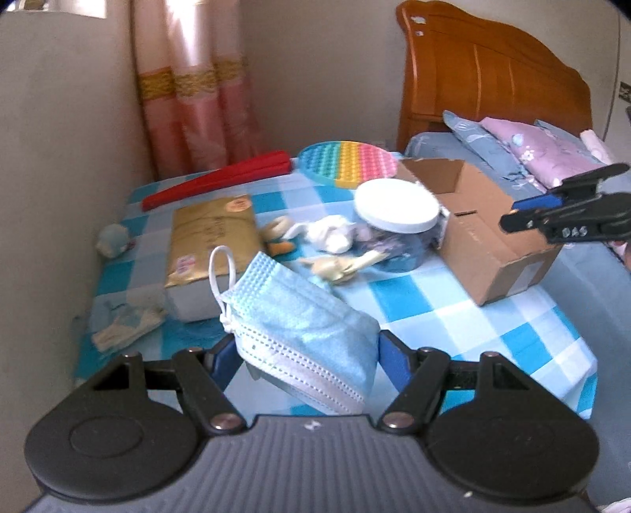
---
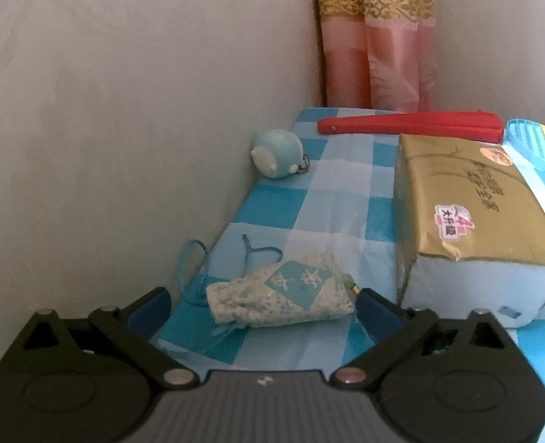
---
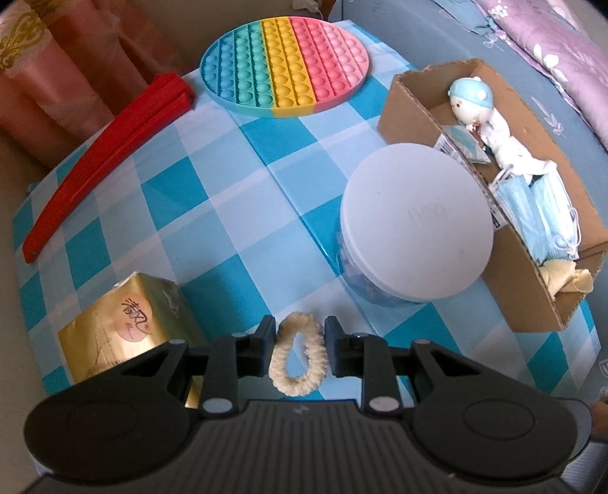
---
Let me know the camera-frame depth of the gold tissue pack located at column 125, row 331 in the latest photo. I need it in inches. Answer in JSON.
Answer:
{"answer_in": 5.6}
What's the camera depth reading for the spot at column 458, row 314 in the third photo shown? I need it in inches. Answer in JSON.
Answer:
{"answer_in": 7.9}
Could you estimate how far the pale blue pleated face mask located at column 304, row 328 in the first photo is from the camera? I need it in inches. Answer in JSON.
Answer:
{"answer_in": 5.0}
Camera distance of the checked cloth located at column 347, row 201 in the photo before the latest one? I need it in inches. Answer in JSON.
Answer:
{"answer_in": 9.6}
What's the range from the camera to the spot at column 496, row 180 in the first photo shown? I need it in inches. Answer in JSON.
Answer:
{"answer_in": 31.4}
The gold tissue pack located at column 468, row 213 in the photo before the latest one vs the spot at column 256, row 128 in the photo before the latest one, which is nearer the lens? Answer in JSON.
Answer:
{"answer": "gold tissue pack located at column 468, row 213 in the photo before the latest one"}
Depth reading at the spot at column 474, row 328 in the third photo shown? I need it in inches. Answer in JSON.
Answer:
{"answer_in": 7.8}
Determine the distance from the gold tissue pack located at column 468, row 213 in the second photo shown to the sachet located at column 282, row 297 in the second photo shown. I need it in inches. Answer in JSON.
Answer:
{"answer_in": 4.2}
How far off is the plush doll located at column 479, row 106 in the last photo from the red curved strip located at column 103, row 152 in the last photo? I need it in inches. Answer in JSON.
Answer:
{"answer_in": 14.7}
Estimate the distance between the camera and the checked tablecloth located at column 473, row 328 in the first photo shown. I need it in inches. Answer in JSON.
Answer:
{"answer_in": 10.5}
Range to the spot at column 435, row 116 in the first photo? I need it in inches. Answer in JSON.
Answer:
{"answer_in": 41.1}
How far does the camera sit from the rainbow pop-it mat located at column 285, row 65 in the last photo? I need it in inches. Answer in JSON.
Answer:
{"answer_in": 10.1}
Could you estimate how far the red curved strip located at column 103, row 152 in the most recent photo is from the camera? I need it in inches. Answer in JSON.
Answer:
{"answer_in": 9.1}
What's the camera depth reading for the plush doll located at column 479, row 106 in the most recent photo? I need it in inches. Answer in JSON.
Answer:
{"answer_in": 7.7}
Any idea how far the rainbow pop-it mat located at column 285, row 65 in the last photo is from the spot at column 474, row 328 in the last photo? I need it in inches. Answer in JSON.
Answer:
{"answer_in": 12.5}
